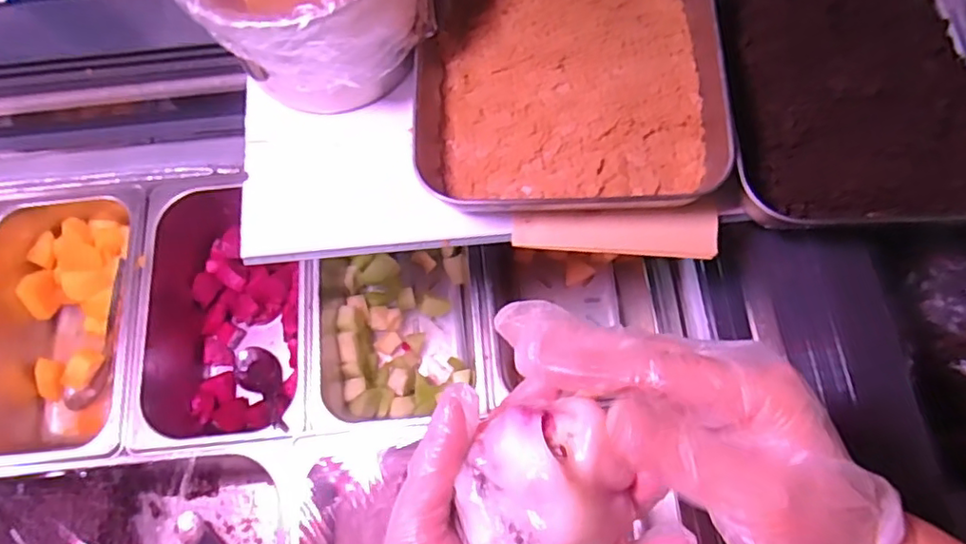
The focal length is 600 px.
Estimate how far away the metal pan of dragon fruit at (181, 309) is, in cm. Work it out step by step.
Edge pixels: (231, 185), (212, 444)
Physical size ≈ 25.9 cm
Apparent size = √((231 - 212)² + (444 - 185)²) = 260 px
Distance from the camera = focal length × physical size / apparent size = 600 × 25.9 / 260 = 59.8 cm
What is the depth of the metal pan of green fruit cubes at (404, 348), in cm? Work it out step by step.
Edge pixels: (391, 253), (391, 420)
Physical size ≈ 16.3 cm
Apparent size = 420 - 253 = 167 px
Distance from the camera = focal length × physical size / apparent size = 600 × 16.3 / 167 = 58.6 cm
